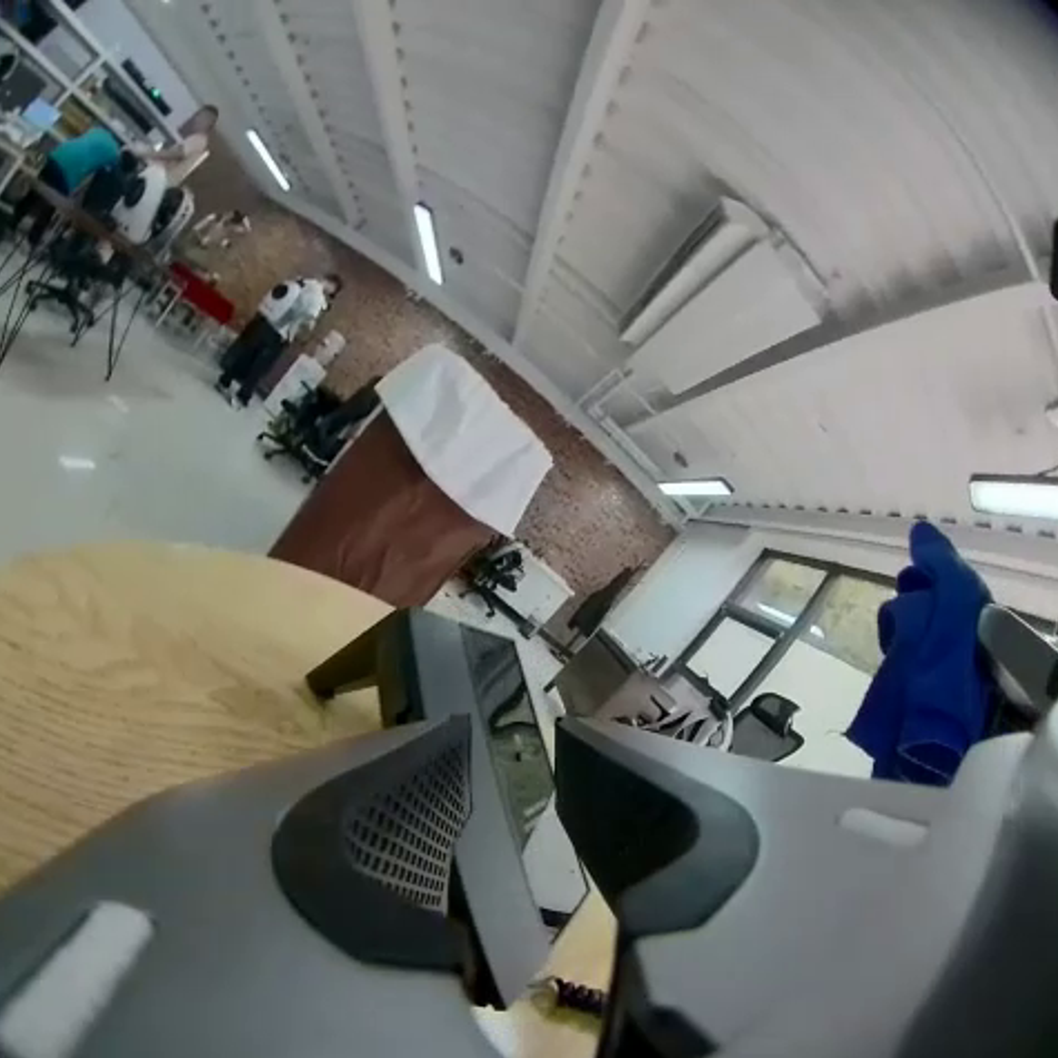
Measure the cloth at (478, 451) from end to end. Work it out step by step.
Real size ≈ 42.7 cm
Endpoints: (400, 365), (526, 503)
Size in pixels = √((526 − 400)² + (503 − 365)²) = 187 px
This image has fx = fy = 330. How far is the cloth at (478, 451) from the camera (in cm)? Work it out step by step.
Distance = focal length × real size ÷ size in pixels = 330 × 42.7 ÷ 187 = 75.4 cm
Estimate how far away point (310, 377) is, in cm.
352.0
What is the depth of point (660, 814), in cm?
5.4
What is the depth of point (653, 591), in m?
4.24
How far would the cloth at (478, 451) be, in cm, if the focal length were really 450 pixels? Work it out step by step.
Distance = focal length × real size ÷ size in pixels = 450 × 42.7 ÷ 187 = 102.8 cm
